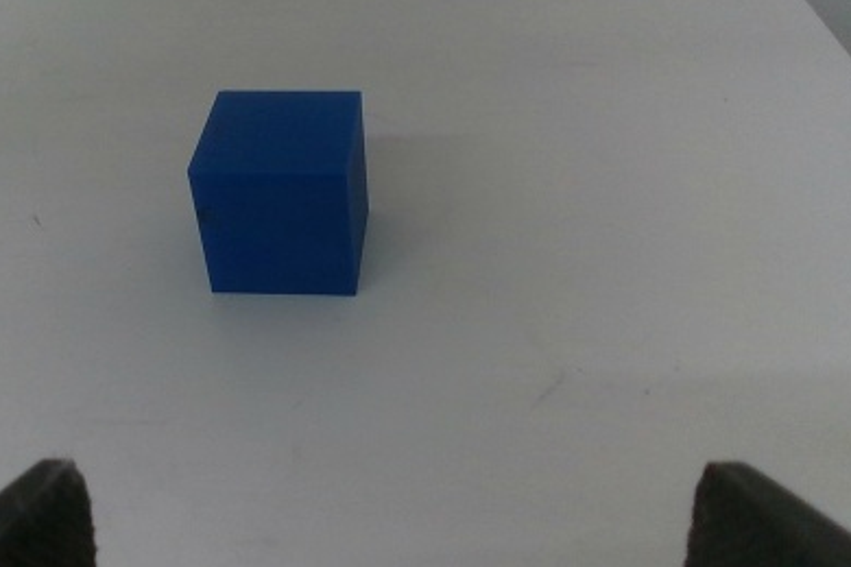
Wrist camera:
Test item: indicate whether the blue cube is located left or right of the gripper.
Left
How far forward must the end effector still travel before its fingertips draw level with the blue cube (inches)?
About 7.9 in
